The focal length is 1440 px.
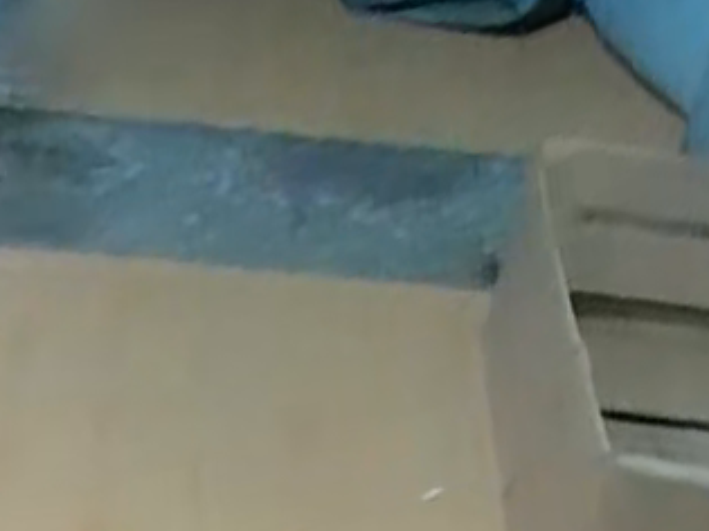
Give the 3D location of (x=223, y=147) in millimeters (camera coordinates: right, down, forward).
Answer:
(-139, -126, 1523)

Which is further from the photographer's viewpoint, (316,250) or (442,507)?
(316,250)

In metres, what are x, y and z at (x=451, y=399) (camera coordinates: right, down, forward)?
(0.082, 0.114, 1.243)

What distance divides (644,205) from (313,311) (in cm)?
31.6

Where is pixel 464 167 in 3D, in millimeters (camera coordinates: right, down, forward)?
(122, -109, 1602)

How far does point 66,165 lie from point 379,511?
1.722ft

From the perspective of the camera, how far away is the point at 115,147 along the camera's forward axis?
1465 millimetres

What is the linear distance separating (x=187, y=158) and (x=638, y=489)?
2.171 feet

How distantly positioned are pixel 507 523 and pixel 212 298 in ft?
1.17

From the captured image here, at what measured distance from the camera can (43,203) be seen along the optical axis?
145.7cm

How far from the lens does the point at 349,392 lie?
1.25 m

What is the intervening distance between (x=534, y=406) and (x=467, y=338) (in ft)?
0.44

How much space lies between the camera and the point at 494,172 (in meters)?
1.61

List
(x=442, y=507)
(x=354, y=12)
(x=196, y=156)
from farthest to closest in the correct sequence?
1. (x=354, y=12)
2. (x=196, y=156)
3. (x=442, y=507)

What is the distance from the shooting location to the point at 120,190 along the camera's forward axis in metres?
1.48

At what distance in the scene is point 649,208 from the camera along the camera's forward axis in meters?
1.26

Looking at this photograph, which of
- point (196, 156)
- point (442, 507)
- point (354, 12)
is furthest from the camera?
point (354, 12)

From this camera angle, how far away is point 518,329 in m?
1.28

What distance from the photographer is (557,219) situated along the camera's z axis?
1.22 metres

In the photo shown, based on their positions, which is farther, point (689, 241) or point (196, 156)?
point (196, 156)

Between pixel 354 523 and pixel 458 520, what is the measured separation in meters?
0.08

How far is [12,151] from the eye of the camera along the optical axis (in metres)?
1.38

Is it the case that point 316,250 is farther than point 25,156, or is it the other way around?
point 316,250
